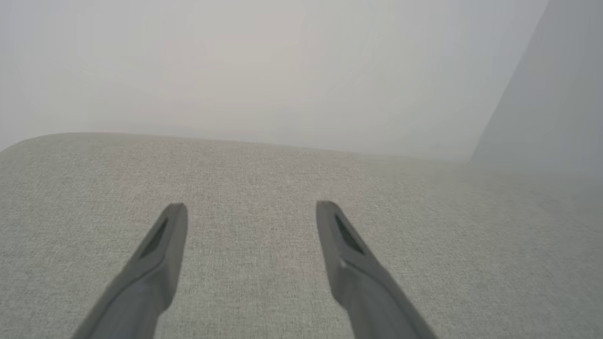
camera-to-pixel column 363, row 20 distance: 25.1 inches.
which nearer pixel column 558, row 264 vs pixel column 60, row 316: Pixel column 60, row 316.
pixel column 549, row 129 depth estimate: 28.1 inches.
